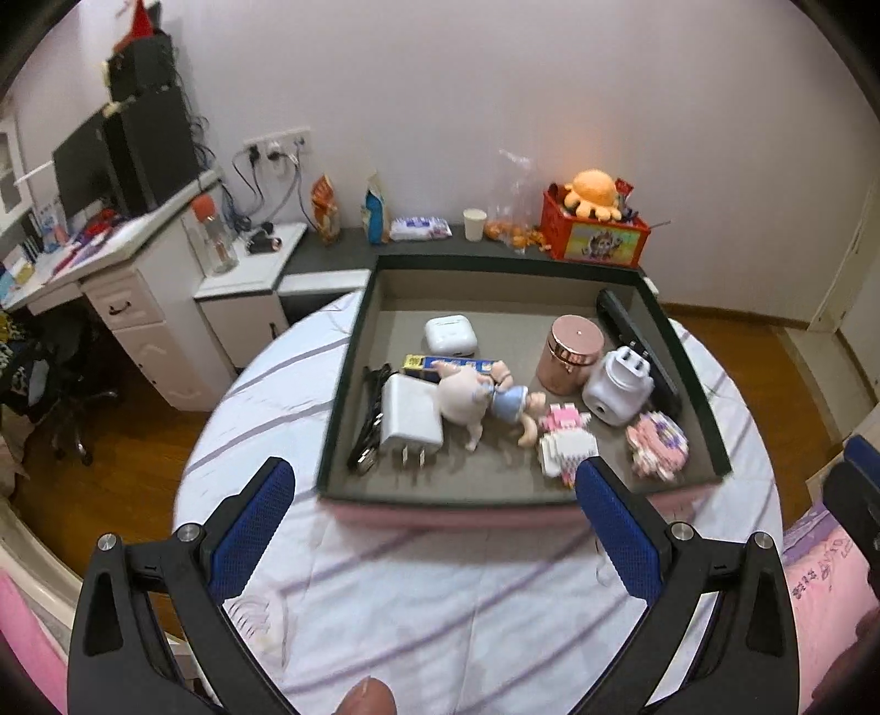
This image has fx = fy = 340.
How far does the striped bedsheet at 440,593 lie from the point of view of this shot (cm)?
about 18.1 centimetres
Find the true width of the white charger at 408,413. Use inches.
about 1.6 inches
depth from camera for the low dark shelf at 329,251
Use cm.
about 102.5 centimetres
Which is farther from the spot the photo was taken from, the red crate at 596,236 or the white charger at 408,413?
the red crate
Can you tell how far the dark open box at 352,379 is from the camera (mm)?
about 247 millimetres
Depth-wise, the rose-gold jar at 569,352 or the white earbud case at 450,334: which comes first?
the rose-gold jar
